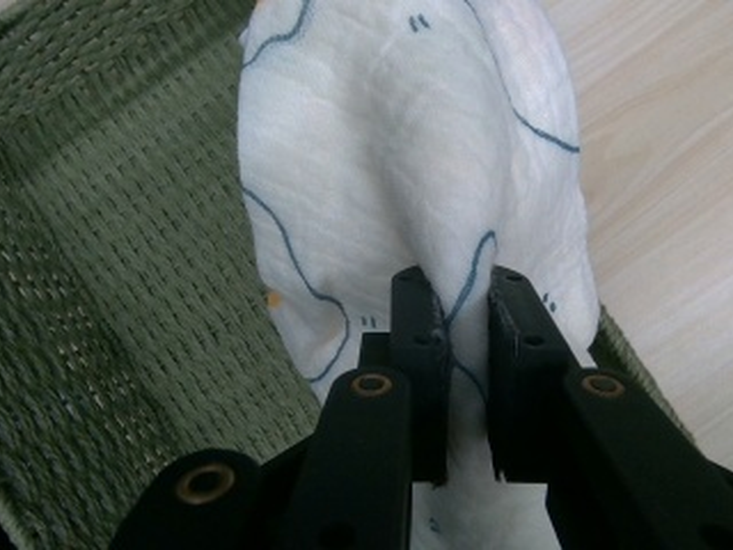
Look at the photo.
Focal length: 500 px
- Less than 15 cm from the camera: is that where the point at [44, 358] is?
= no
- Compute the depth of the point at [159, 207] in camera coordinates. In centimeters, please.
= 34.5
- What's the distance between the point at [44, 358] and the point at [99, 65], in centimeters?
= 19.5
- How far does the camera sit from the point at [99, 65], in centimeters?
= 34.8
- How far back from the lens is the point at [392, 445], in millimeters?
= 60
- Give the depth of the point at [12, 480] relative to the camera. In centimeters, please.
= 24.2
